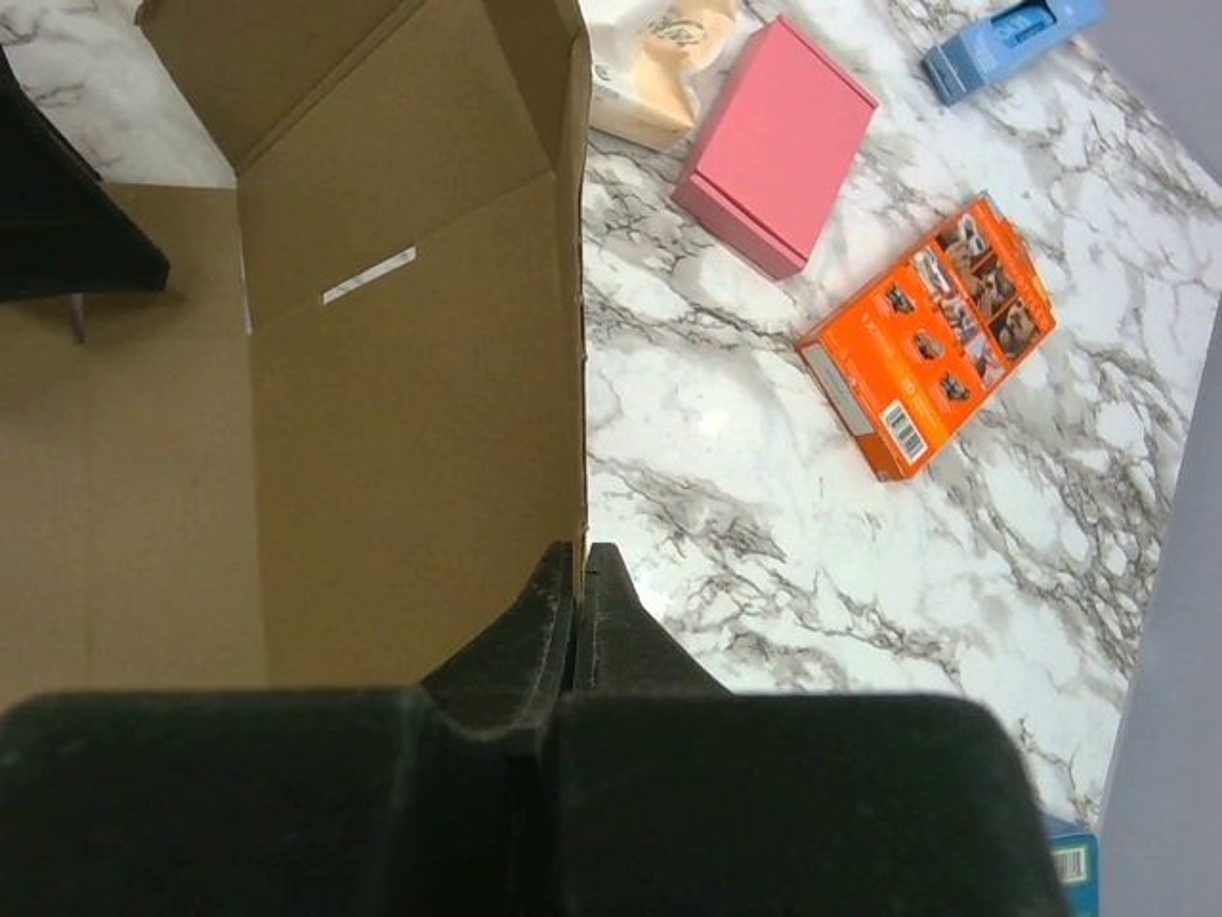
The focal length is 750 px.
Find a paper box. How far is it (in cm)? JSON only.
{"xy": [783, 132], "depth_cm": 41.4}
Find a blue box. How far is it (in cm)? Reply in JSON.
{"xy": [1003, 42], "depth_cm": 49.5}
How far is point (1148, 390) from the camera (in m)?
0.561
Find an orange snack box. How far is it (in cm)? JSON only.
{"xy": [905, 362], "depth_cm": 43.1}
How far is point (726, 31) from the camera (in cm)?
35.5
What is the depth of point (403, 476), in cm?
22.3
